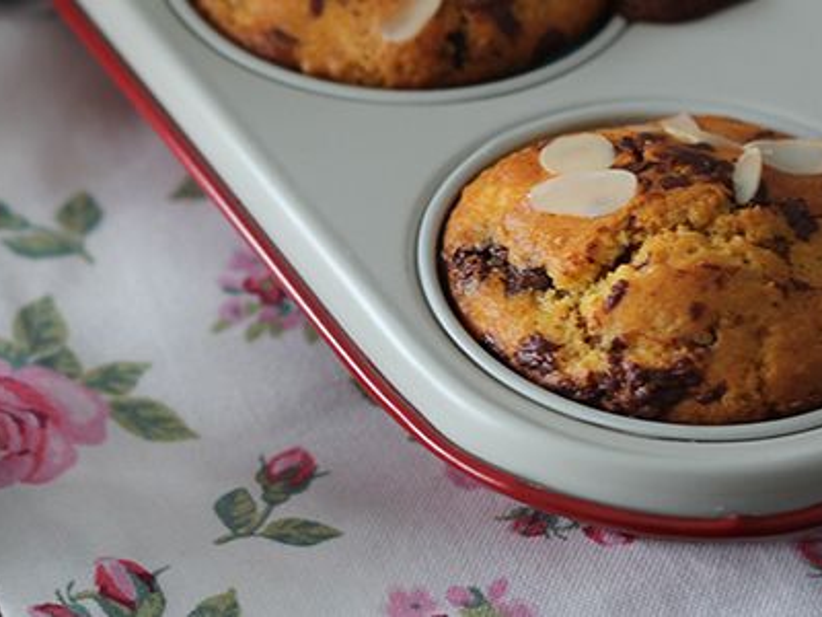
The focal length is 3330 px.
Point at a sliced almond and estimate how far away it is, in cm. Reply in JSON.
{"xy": [584, 194], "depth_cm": 48.2}
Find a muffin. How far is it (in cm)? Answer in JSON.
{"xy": [685, 272], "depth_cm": 47.0}
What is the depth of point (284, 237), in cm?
49.8
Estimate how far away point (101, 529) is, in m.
0.50
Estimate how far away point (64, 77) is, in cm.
59.5
